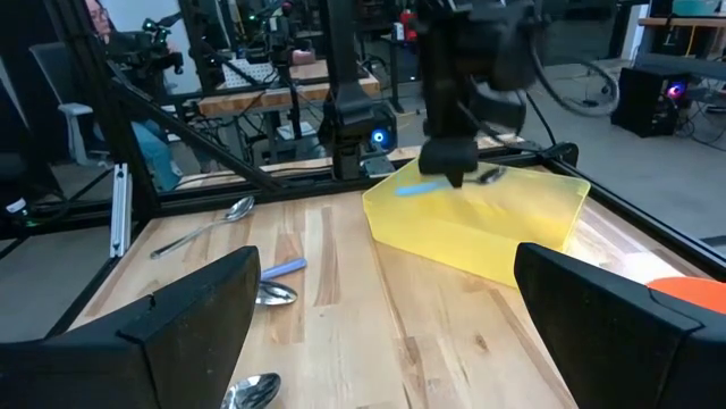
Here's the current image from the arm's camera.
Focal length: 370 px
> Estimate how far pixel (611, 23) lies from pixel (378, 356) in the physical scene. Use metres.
Approx. 6.39 m.
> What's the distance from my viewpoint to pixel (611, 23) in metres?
Approx. 5.07 m.
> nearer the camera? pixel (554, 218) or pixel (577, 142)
Pixel (554, 218).
